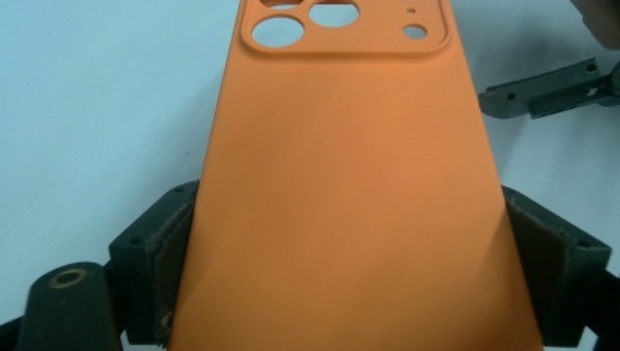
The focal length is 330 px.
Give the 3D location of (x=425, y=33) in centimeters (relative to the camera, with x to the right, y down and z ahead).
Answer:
(3.3, -4.0, 9.2)

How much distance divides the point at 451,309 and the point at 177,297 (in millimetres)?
52

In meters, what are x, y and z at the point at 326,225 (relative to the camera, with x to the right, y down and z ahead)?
(0.003, 0.010, 0.067)

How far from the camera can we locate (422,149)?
0.247ft

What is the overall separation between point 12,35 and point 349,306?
24.5cm

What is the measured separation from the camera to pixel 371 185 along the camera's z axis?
0.233ft

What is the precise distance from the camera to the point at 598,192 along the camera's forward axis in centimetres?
18.4

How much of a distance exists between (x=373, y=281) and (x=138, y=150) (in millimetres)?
148

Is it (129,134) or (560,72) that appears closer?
(560,72)

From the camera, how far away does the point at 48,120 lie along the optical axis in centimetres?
16.8

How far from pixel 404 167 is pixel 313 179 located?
0.021 meters

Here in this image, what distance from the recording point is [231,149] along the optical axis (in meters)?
0.076

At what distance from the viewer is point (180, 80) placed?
0.187 m

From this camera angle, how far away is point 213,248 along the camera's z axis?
66 mm

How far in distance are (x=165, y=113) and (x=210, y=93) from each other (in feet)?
0.088

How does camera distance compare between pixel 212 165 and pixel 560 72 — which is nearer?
pixel 212 165

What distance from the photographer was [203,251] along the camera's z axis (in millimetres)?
65

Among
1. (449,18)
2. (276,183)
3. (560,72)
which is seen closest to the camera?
(276,183)

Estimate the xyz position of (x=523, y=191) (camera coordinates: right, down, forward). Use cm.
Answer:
(11.8, 0.9, 17.9)

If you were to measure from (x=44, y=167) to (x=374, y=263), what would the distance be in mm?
172

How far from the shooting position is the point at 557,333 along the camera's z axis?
2.40 inches

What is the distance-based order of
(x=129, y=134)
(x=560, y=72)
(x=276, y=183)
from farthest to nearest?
(x=129, y=134), (x=560, y=72), (x=276, y=183)

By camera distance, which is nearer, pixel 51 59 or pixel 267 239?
pixel 267 239
